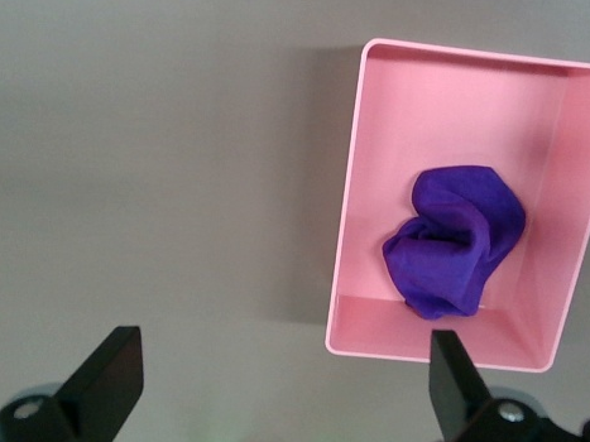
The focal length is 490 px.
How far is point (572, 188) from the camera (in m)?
0.502
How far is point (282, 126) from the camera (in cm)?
54.3
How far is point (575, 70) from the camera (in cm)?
50.2
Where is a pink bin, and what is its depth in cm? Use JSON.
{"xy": [536, 119], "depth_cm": 54.0}
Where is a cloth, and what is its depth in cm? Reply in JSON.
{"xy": [442, 255], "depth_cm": 52.8}
